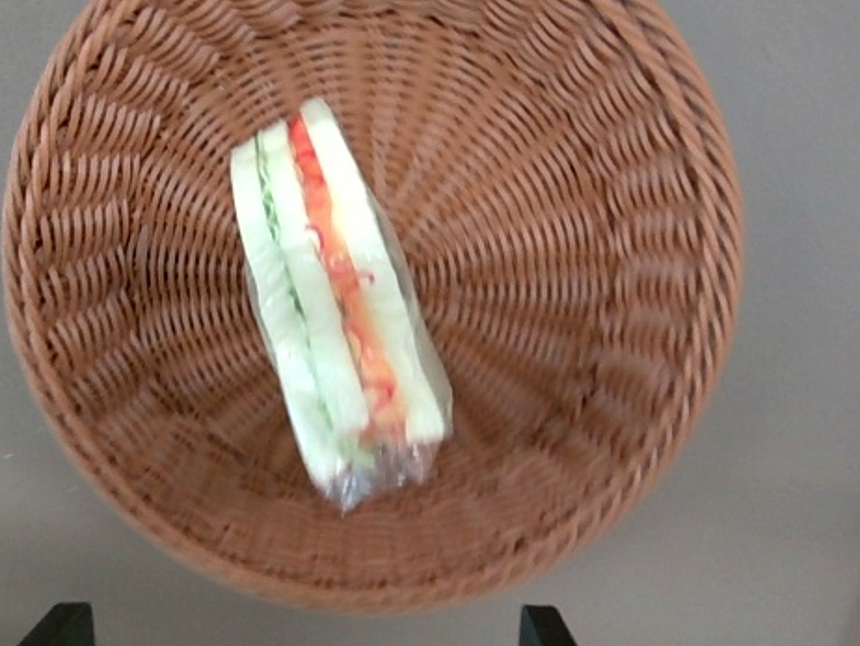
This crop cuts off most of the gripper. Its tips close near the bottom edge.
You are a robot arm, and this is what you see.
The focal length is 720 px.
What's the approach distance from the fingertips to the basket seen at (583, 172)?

17.0 centimeters.

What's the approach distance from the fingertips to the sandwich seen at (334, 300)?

9.5 centimeters.

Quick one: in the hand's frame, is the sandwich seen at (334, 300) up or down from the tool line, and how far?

Up 6.6 centimeters.

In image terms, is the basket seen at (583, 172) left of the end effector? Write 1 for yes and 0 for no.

0

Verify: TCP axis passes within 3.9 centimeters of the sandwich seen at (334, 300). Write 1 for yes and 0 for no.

0

